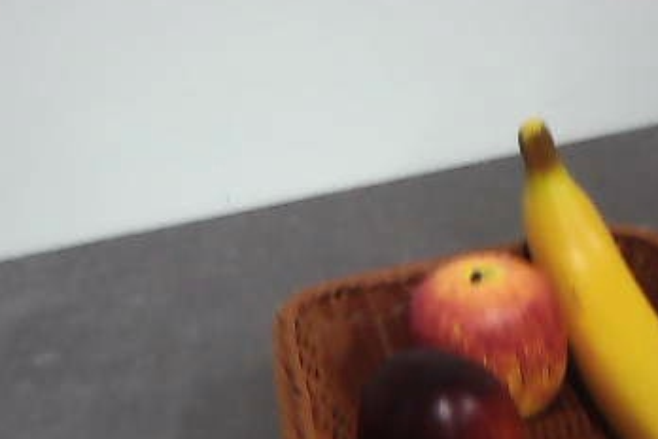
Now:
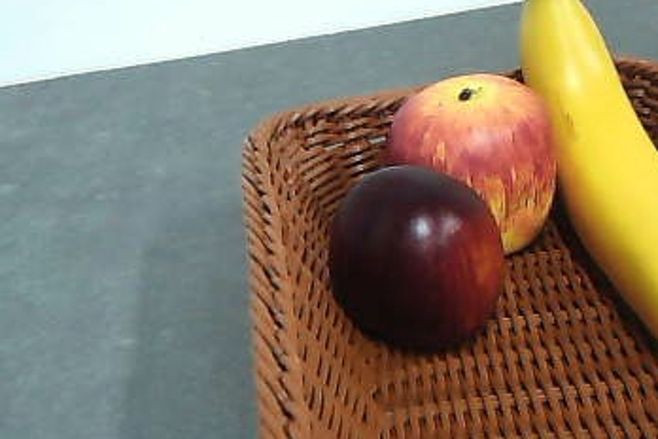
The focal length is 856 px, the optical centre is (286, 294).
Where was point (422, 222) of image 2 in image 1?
[443, 404]
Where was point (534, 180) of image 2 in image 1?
[546, 354]
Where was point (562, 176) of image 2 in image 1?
[573, 344]
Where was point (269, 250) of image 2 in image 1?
[301, 434]
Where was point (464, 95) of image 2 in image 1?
[475, 278]
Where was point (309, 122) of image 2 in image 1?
[332, 297]
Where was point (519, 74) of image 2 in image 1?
[525, 249]
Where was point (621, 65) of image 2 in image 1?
[621, 236]
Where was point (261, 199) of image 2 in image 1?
[291, 380]
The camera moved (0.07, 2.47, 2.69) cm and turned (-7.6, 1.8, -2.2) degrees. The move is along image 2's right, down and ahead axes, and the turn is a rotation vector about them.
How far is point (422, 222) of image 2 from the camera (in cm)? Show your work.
In image 1: (443, 404)
Lens distortion: small
Corrected for the turn = (443, 404) rotated by (7.6, -1.8, 2.2) degrees = (412, 295)
Parallax in y = 295 − 222 = 73 px
Pixels from centre = 295 − 294 = 1 px
Depth = (focal length × move down − pixels from centre × move ahead) / parallax = (856 × 2.47 − 1 × 2.69) / 73 = (2114.32 − 2.69) / 73 = 2111.63 / 73 = 28.9 cm
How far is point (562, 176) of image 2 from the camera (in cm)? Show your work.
In image 1: (573, 344)
Lens distortion: small
Corrected for the turn = (573, 344) rotated by (7.6, -1.8, 2.2) degrees = (543, 241)
Parallax in y = 241 − 176 = 65 px
Pixels from centre = 241 − 294 = -53 px
Depth = (focal length × move down − pixels from centre × move ahead) / parallax = (856 × 2.47 − (-53) × 2.69) / 65 = (2114.32 − (-142.57)) / 65 = 2256.89 / 65 = 34.7 cm
